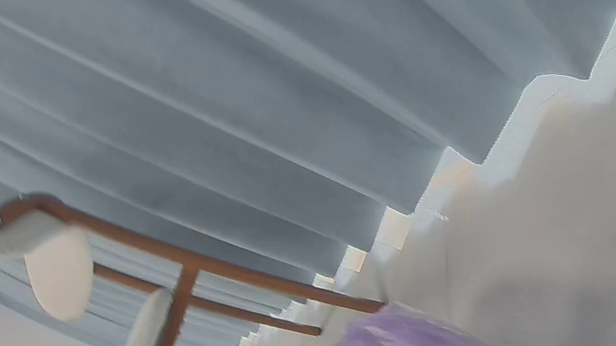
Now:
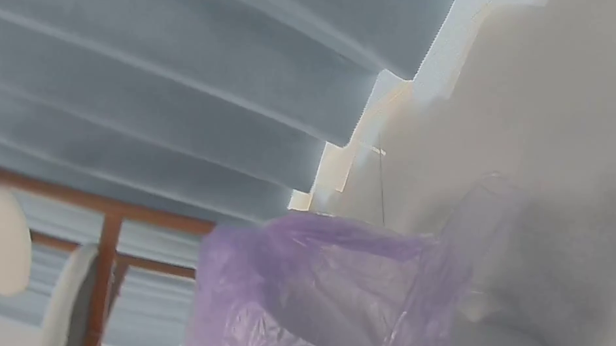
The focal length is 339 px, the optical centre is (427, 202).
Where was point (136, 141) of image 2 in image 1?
[204, 189]
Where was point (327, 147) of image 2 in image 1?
[389, 211]
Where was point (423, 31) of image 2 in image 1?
[493, 118]
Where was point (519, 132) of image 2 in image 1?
[585, 229]
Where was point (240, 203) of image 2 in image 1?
[298, 253]
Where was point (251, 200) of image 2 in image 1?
[309, 251]
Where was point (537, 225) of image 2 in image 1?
[599, 316]
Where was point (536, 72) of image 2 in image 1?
[601, 173]
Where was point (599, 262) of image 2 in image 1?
out of view
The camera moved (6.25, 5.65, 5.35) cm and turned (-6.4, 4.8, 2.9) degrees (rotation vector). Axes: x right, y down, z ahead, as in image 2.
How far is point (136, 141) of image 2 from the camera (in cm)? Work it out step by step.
Same point in image 1: (204, 189)
Lens distortion: too large to triangulate
Depth ≈ 58.6 cm
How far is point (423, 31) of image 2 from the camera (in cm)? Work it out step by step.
Same point in image 1: (493, 118)
Lens distortion: too large to triangulate
Depth ≈ 49.0 cm
